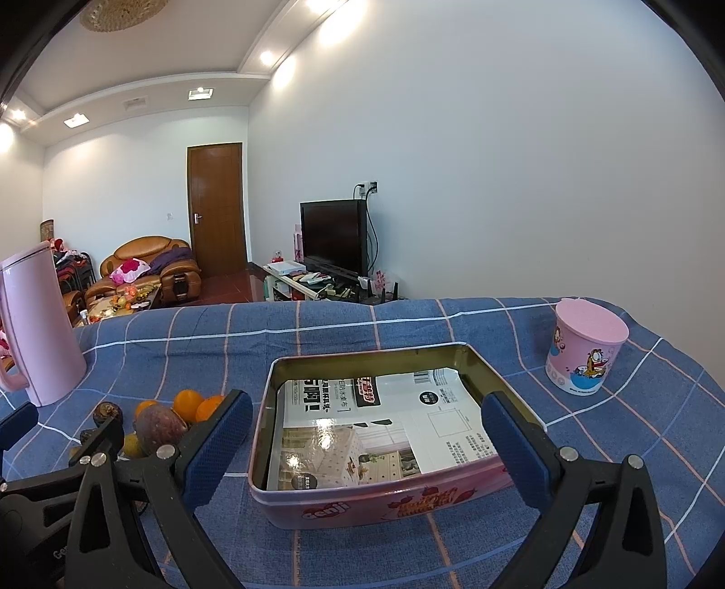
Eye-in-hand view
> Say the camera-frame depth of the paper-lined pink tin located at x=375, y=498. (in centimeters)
The camera is 13.1 centimeters from the paper-lined pink tin located at x=375, y=498.
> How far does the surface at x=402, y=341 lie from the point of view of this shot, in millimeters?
Close to 314 millimeters.
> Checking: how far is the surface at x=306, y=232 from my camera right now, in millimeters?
I'd say 2018 millimeters.
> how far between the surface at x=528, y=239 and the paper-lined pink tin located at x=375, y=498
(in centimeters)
About 107.2 centimeters.
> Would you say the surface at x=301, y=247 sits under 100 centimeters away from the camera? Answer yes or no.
no
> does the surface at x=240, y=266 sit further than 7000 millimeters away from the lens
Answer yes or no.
no
